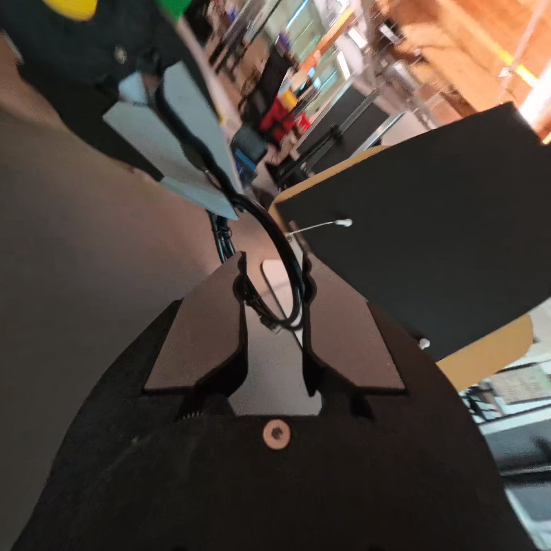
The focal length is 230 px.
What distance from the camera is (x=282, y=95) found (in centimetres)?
273.1

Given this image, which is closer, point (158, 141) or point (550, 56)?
point (158, 141)

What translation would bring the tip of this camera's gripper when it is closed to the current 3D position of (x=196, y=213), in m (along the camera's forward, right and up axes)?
(0.193, -0.117, 0.078)

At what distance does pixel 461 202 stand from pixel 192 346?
414 millimetres

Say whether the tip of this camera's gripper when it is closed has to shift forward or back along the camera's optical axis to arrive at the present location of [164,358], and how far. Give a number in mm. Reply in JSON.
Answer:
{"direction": "back", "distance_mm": 83}

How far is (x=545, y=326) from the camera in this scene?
400.7 centimetres

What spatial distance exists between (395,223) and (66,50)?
34.6cm

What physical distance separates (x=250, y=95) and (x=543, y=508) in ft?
10.763

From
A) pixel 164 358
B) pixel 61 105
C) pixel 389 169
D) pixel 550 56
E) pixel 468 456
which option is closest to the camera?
pixel 468 456

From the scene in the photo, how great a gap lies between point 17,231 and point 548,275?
22.53 inches

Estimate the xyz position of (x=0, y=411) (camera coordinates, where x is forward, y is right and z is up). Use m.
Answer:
(0.124, -0.148, -0.073)

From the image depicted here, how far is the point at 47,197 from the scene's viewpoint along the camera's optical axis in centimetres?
19.9

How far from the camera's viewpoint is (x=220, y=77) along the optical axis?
173.50 inches

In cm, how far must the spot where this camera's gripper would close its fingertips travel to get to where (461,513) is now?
13.0

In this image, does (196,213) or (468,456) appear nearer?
(468,456)

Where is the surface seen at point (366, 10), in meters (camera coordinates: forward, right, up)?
(4.457, 1.746, 5.104)

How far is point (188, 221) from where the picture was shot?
0.324m

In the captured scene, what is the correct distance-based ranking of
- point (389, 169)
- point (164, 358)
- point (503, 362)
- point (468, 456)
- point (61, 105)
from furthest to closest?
1. point (389, 169)
2. point (503, 362)
3. point (61, 105)
4. point (164, 358)
5. point (468, 456)

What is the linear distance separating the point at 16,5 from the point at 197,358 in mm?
175

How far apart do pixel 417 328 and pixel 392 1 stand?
688.9 cm

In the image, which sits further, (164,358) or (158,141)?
(158,141)

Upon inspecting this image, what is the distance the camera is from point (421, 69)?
481.8cm

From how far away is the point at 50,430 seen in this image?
0.438 ft

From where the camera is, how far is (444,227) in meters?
0.323

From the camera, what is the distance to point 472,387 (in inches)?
95.70

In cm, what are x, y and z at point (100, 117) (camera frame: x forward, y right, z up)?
(12.8, -9.7, 8.8)

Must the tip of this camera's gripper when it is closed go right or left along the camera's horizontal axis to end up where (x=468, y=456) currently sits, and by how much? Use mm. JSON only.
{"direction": "right", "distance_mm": 42}
